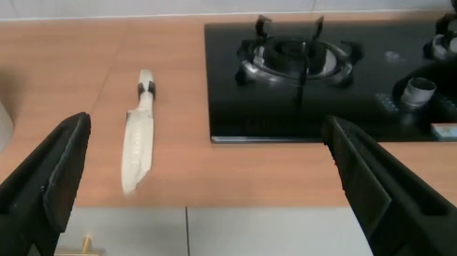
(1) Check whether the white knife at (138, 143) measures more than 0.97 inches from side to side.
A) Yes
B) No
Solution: A) Yes
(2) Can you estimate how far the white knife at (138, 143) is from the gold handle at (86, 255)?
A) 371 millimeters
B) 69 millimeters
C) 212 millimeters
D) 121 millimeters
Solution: C) 212 millimeters
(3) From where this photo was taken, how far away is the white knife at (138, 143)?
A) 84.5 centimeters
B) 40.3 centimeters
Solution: B) 40.3 centimeters
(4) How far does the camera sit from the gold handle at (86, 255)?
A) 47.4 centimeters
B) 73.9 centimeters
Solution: A) 47.4 centimeters
